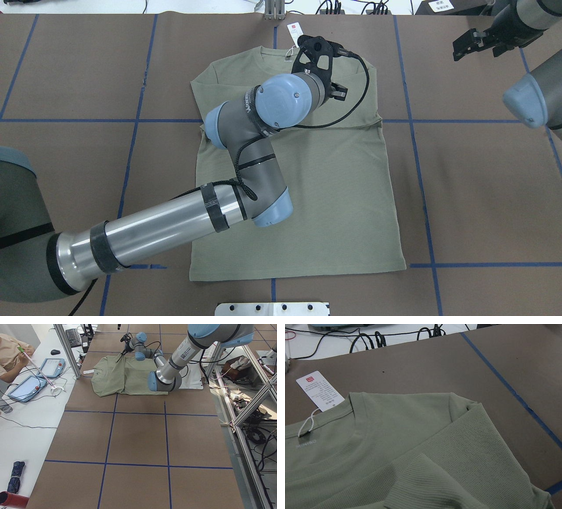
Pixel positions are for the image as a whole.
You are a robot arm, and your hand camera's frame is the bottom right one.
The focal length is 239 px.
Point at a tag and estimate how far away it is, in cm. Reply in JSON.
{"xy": [320, 390], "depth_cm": 41.1}
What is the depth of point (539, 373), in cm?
51.1
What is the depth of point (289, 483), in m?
0.30
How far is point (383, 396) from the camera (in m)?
0.42
